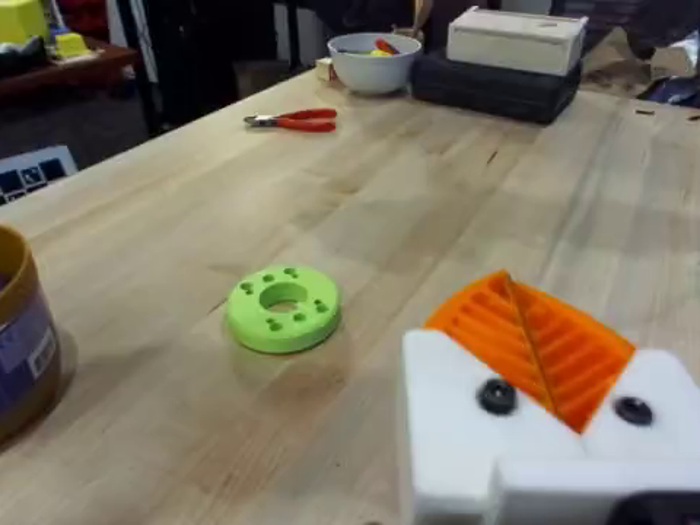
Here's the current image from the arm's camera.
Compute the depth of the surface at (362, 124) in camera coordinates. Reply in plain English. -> Approximately 30.7 in.
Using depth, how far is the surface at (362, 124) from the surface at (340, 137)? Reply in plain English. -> I'd say 2.3 in.
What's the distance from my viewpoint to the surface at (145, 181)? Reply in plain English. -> That's 25.2 in.
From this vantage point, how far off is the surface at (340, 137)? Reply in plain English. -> I'd say 29.1 in.
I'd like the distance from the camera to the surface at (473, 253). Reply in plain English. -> Depth: 19.8 in.
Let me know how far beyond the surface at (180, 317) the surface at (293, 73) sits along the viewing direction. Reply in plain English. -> The surface at (293, 73) is 85.1 in farther back.
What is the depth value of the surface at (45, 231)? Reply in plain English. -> The depth is 21.7 in.
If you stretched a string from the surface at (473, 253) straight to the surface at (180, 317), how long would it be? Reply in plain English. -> Close to 10.6 in.
